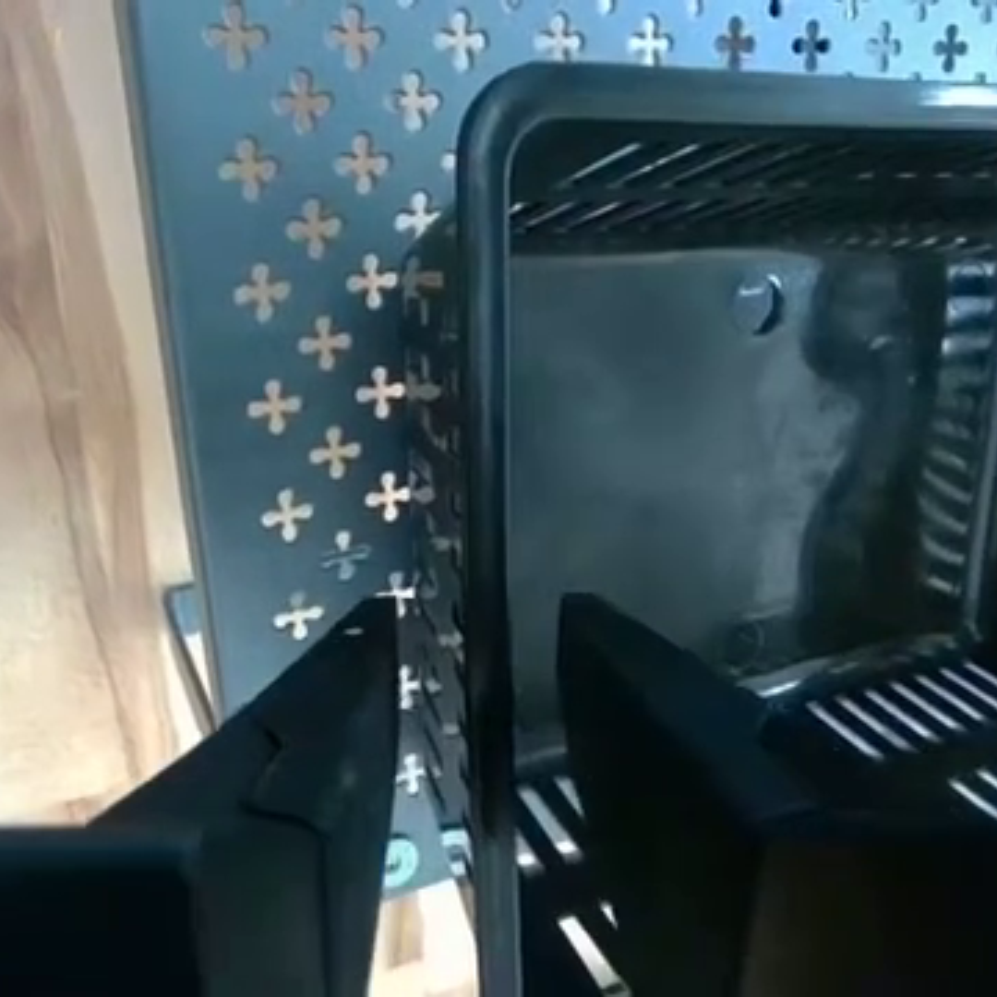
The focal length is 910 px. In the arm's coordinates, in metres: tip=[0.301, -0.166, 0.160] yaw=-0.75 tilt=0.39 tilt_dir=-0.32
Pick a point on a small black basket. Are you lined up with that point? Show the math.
Small black basket: pixel (862, 474)
Where the gripper would land: (399, 571)
Gap right in the image ≈ 0.098 m
Gap up in the image ≈ 0.008 m
Image right, in the arm's axes = (cos(yaw), sin(yaw)) = (cos(-0.75), sin(-0.75)) = (0.732, -0.682)
Image up, in the arm's axes = (-sin(yaw), cos(yaw)) = (0.682, 0.732)
Move = gap right × image right + gap up × image up = 0.098 × (0.732, -0.682) + 0.008 × (0.682, 0.732) = (0.077, -0.061) m
Target = tip + move = (0.301, -0.166) + (0.077, -0.061) = (0.378, -0.227) m
Length of the move = √(0.077² + (-0.061)²) = 0.098 m
Lined up (within 0.02 m)? 0.098 ≥ 0.02, so no
